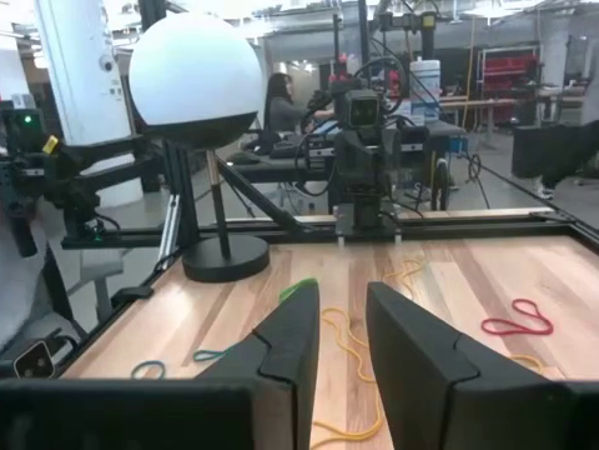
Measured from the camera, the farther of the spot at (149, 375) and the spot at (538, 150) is the spot at (538, 150).
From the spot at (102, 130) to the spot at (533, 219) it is 385.8 cm.
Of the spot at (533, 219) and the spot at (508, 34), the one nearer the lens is the spot at (533, 219).
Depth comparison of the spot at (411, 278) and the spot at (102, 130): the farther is the spot at (102, 130).
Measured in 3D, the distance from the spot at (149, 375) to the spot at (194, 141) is 33.0 cm.
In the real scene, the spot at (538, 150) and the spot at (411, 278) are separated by 414.6 cm, point to point.
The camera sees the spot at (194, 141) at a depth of 60.4 cm.
